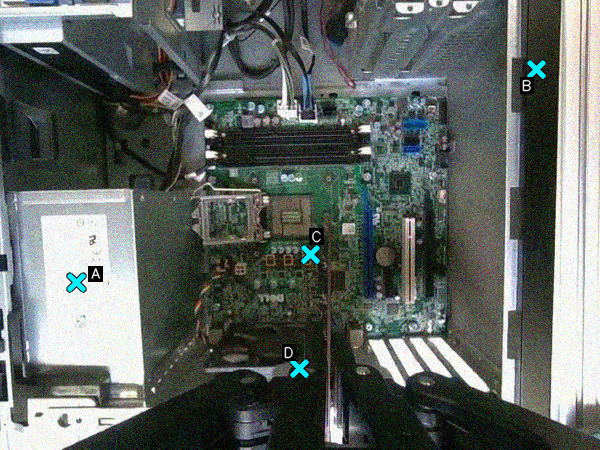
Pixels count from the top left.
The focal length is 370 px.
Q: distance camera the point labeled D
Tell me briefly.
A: Roughly 11.4 cm.
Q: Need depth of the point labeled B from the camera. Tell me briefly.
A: It's roughly 21.3 cm from the lens.
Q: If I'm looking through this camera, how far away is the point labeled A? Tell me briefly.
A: It's 24.2 cm away.
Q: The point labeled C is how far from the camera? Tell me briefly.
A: It's about 37.5 cm away.
